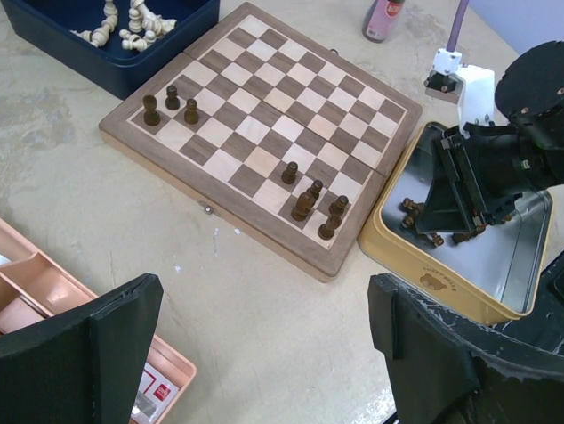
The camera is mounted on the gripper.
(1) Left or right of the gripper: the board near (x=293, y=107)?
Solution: right
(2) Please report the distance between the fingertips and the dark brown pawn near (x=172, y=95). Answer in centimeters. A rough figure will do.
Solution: 32
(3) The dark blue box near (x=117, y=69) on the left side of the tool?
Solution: yep
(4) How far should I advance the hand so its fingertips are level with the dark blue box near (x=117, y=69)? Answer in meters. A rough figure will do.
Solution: 0.30
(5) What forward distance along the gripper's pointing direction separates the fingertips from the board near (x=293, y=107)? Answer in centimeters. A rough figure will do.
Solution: 33
